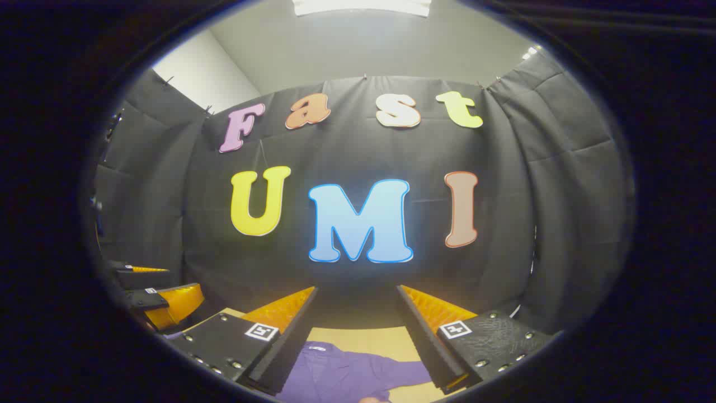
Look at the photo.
> How far is the spot at (260, 262) from where the picture was taken (cm)? A rough figure will do. Digits only.
63
> camera to the spot at (505, 151) distance pls
Use cm. A rough figure will do. Digits only.
62
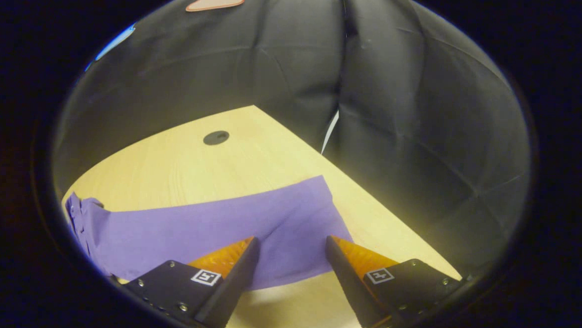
> How far is the black cloth wall seen at (412, 133) from where the picture was taken (cm)? A rough figure will do. Digits only.
34
> camera to the spot at (302, 210) distance pls
Use cm. A rough figure will do. Digits only.
17
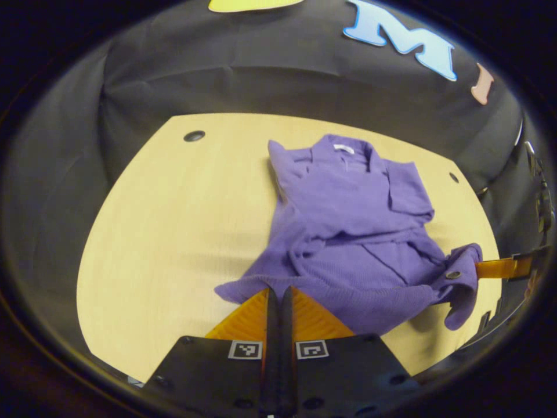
> How far is the pale wooden table seen at (169, 220) from where the picture was taken (cm)? A rough figure will do. Digits only.
30
> camera to the purple buttoned garment seen at (354, 232) distance pls
Use cm. A rough figure will do. Digits only.
26
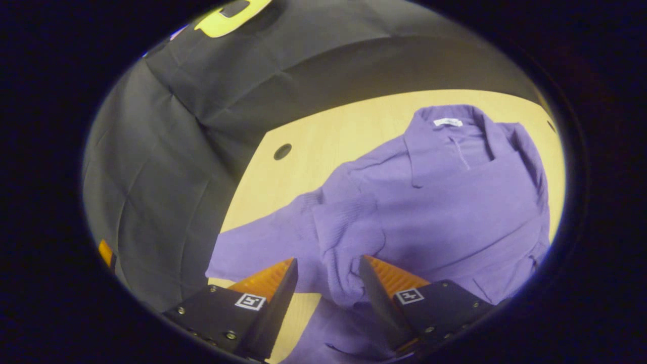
> How far is the spot at (285, 79) from where the picture was taken (cm)? A rough figure will do. Digits only.
34
> camera to the purple collared garment seen at (445, 202) distance pls
Use cm. A rough figure will do. Digits only.
15
